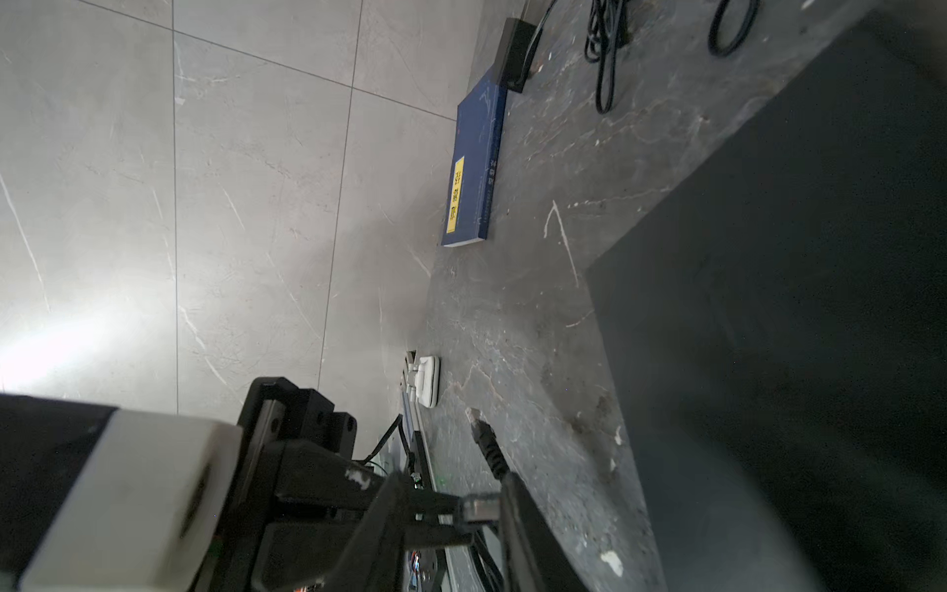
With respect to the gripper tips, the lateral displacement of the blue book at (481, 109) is 4 cm right.
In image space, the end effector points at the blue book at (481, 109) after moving up.
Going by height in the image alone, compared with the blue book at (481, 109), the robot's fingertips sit lower.
